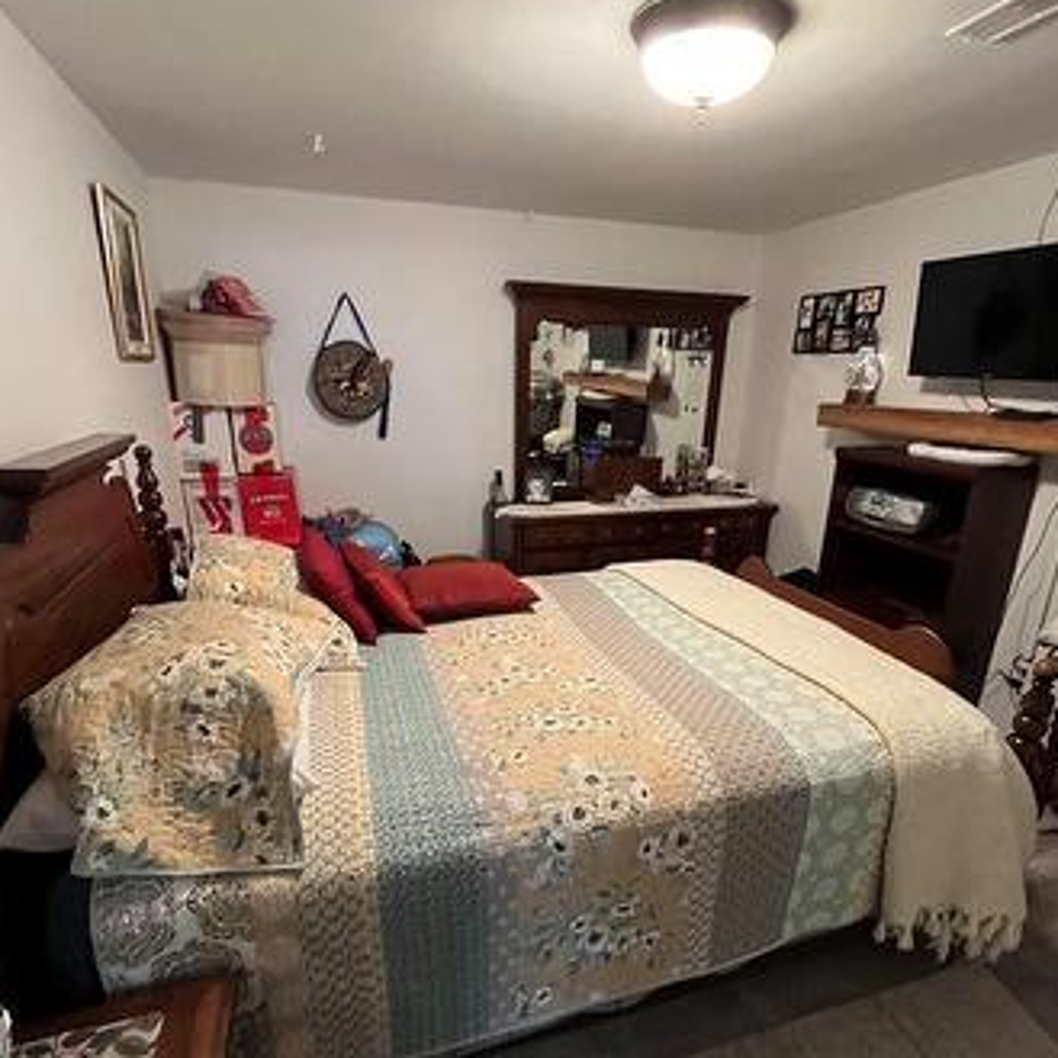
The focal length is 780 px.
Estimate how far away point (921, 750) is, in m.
1.716
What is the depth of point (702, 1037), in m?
1.761
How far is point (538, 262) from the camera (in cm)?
364.0
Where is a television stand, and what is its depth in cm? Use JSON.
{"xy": [930, 557], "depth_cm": 311.2}
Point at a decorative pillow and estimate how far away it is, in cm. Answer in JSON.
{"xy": [184, 738], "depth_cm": 134.0}
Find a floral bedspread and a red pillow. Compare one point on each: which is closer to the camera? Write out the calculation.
Floral bedspread: pixel (525, 840), depth ≈ 145.4 cm
Red pillow: pixel (464, 590), depth ≈ 247.4 cm
Depths: 145.4 < 247.4
Answer: floral bedspread
